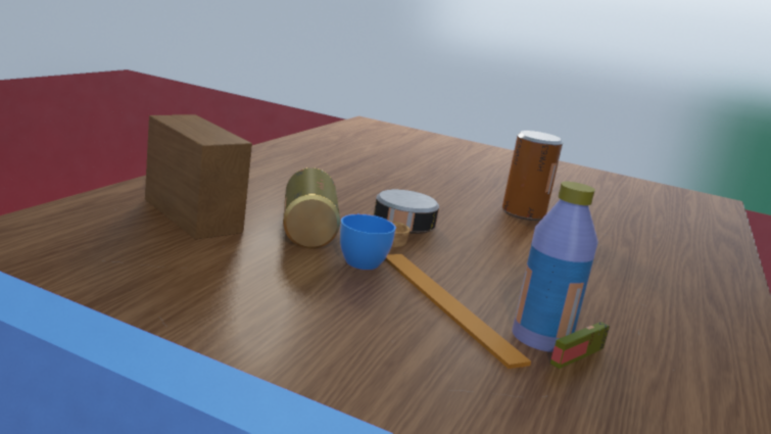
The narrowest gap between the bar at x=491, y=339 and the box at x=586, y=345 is 2.1 centimetres.
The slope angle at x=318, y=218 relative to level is 90°.
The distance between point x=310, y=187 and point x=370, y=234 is 10.9 centimetres.
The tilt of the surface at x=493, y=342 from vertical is 89°.
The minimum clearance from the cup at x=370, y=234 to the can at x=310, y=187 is 0.8 centimetres.
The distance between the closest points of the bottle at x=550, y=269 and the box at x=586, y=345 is 0.7 centimetres.
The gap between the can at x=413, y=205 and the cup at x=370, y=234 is 9.4 centimetres.
